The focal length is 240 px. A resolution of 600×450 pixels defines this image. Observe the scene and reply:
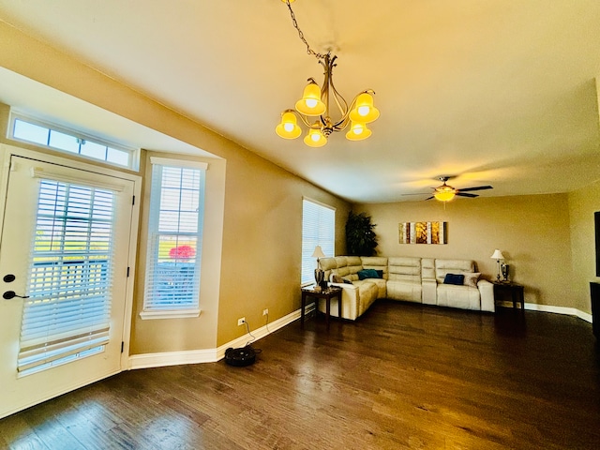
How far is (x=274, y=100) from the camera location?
2219mm

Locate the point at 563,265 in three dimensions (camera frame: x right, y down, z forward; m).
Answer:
(5.79, 0.89, 5.27)

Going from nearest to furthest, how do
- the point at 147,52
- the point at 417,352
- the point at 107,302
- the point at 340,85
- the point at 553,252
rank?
the point at 147,52, the point at 340,85, the point at 107,302, the point at 417,352, the point at 553,252

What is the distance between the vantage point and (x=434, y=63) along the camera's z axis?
1713 mm

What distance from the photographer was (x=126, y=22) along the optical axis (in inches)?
57.1

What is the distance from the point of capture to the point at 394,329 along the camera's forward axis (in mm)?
4055

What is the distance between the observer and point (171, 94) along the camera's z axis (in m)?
2.19

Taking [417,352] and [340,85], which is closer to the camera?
[340,85]

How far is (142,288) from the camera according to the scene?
8.87 ft

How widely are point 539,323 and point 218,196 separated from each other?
6.04m

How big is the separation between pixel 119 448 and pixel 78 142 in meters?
2.61

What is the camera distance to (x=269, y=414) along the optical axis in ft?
6.48

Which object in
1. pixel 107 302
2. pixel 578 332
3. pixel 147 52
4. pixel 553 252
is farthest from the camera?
pixel 553 252

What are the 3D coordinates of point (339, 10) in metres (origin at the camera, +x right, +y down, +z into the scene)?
(0.22, -1.20, 1.35)

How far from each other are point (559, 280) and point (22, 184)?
8.79 metres

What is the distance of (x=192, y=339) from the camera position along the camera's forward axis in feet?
9.32

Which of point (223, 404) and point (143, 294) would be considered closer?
point (223, 404)

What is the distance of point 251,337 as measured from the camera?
3.38 m

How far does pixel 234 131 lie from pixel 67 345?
8.82ft

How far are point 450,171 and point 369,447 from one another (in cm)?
399

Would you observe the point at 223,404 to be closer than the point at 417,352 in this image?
Yes

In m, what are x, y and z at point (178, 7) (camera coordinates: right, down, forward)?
(-0.68, -1.22, 1.35)

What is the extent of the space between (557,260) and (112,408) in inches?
316
